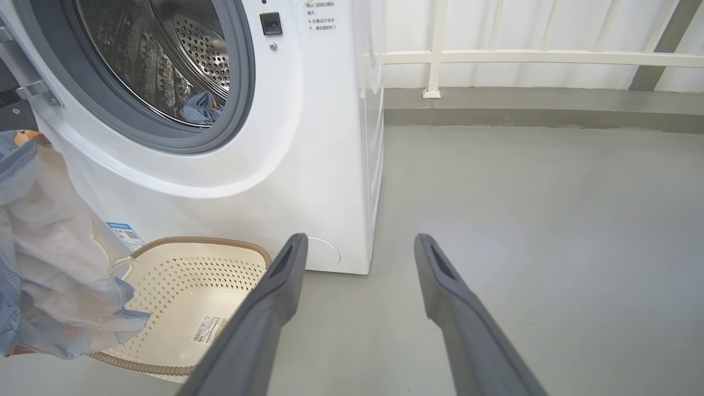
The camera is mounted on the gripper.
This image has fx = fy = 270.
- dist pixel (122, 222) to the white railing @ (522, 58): 1254 millimeters.
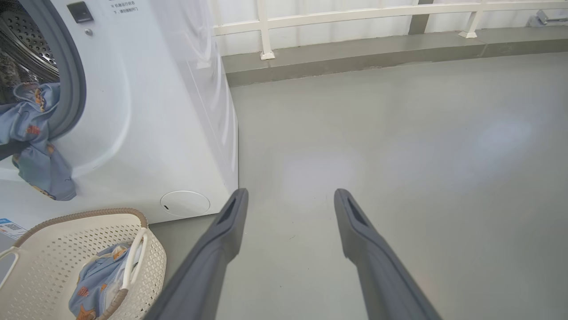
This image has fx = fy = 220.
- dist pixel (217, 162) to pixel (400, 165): 496 millimeters.
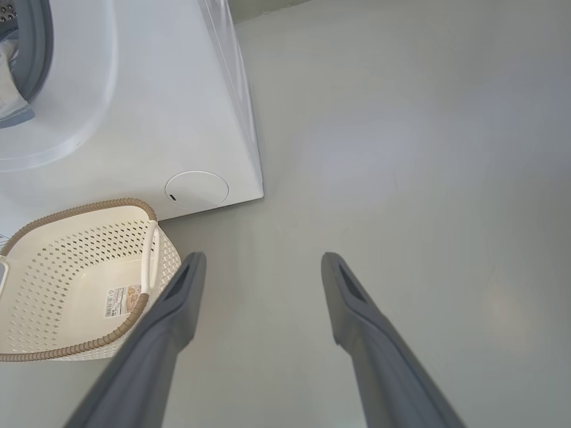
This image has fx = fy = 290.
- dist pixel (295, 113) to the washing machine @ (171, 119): 354 millimeters.
